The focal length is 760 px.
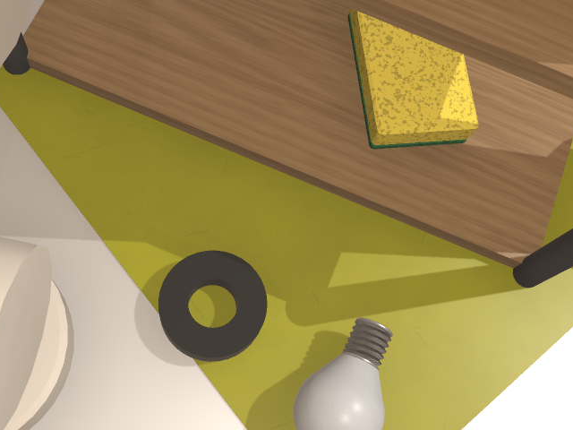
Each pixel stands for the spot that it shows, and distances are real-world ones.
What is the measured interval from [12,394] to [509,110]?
39.0 cm

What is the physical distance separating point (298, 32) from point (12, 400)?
1.059ft

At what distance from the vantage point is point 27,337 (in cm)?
39.9

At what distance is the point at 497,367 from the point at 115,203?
0.282m

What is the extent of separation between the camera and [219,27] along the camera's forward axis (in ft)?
1.821

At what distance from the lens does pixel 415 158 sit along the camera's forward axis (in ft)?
1.776

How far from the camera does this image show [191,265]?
0.492m

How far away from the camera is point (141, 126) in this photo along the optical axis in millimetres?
539

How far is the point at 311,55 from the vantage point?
557 mm

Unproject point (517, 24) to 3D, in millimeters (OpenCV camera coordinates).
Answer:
(101, -83, 334)

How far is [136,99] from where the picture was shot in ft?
1.735

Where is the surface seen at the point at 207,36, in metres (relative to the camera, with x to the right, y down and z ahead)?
(-0.058, -0.130, 0.551)

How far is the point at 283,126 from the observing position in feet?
1.760

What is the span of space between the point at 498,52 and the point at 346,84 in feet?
0.745

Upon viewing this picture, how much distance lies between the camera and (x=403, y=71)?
530mm

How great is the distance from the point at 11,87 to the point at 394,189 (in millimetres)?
280

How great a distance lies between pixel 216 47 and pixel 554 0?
0.271 m

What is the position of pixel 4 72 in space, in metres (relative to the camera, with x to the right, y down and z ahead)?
(-0.201, -0.102, 0.539)
